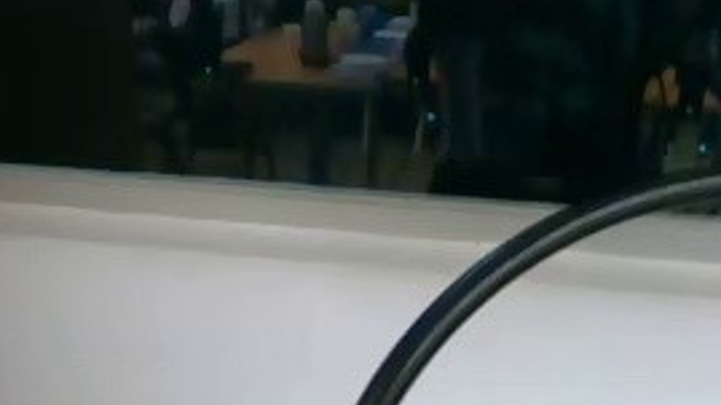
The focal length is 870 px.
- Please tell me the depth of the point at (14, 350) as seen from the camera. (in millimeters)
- 595mm
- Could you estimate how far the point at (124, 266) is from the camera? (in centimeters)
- 55.8cm
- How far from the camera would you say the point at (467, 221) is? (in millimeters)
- 544mm
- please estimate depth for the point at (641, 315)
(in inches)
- 20.1in
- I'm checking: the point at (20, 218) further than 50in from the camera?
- no
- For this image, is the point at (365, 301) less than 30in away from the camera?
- yes
